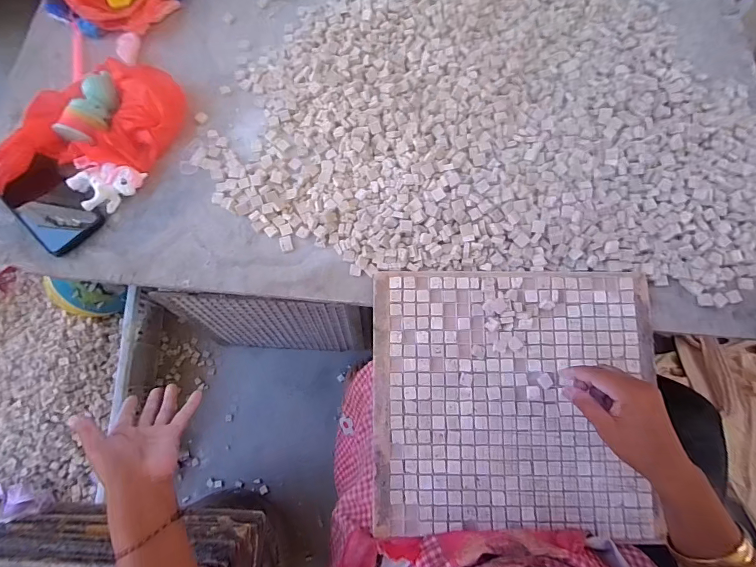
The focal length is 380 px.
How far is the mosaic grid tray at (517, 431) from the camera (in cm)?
46.5
